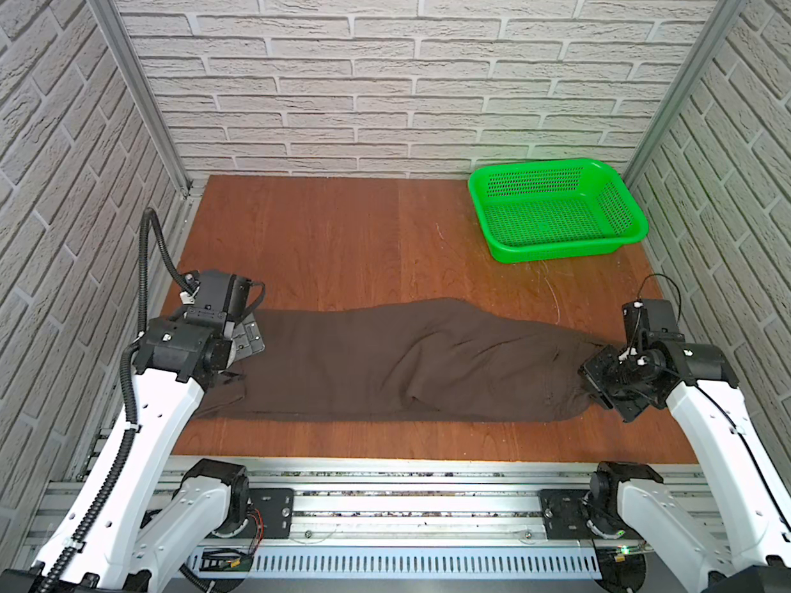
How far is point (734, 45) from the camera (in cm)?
91.4
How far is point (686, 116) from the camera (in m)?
1.057
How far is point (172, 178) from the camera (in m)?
1.228
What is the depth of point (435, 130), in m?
1.168
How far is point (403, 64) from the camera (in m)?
1.023
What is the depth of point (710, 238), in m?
0.962
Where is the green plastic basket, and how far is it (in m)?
(549, 208), 1.199 m
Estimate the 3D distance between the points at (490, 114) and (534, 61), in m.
0.152
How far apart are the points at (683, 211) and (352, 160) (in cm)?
80.1
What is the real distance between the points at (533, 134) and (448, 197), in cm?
26.7
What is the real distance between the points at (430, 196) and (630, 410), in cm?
69.5
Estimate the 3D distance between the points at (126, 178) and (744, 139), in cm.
124.7
